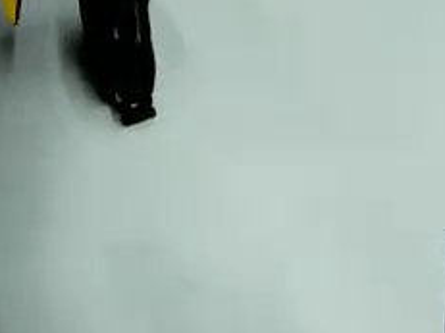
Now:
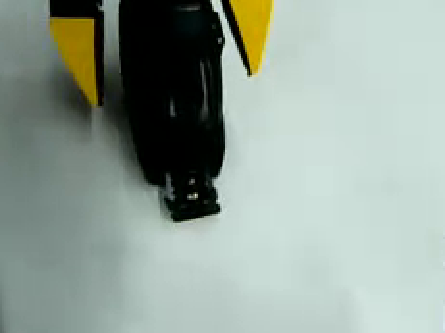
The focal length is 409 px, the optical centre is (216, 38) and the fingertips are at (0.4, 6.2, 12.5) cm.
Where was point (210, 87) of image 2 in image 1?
[142, 23]
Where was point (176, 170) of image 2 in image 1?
[122, 83]
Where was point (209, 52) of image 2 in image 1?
out of view
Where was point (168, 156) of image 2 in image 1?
[115, 74]
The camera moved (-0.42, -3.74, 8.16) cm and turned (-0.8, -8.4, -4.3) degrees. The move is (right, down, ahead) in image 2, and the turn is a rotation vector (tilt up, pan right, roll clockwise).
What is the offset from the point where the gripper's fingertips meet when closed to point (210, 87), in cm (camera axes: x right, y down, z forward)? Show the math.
In image 1: (142, 23)
Lens distortion: small
Without the rotation = (142, 23) rotated by (0.8, 8.4, 4.3) degrees = (204, 14)
Parallax in y = 14 - 87 = -73 px
Pixels from centre = 14 - 38 = -24 px
Depth = (focal length × move down - pixels from centre × move ahead) / parallax = (409 × (-3.74) - (-24) × 8.16) / (-73) = (-1529.66 - (-195.84)) / (-73) = -1333.82 / (-73) = 18.3 cm
Right of the camera = (x - centre x) × depth / focal length = (210 - 216) × 18.3 / 409 = -0.3 cm
Down from the camera = (y - centre y) × depth / focal length = (87 - 38) × 18.3 / 409 = 2.2 cm
Offset = (right, down, depth) - fingertips = (-0.3, 2.2, 18.3) - (0.4, 6.2, 12.5) = (-0.7, -4.0, 5.8) cm
Between the fingers? no
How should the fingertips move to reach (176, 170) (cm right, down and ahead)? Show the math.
In image 1: (122, 83)
Lens distortion: small
Without the rotation = (122, 83) rotated by (0.8, 8.4, 4.3) degrees = (181, 71)
Parallax in y = 71 - 170 = -99 px
Pixels from centre = 71 - 38 = 33 px
Depth = (focal length × move down - pixels from centre × move ahead) / parallax = (409 × (-3.74) - 33 × 8.16) / (-99) = (-1529.66 - 269.28) / (-99) = -1798.94 / (-99) = 18.2 cm
Right of the camera ≈ -1.9 cm
Down from the camera ≈ 6.1 cm
Offset = (right, down, depth) - fingertips = (-1.9, 6.1, 18.2) - (0.4, 6.2, 12.5) = (-2.3, -0.1, 5.7) cm
Between the fingers? no
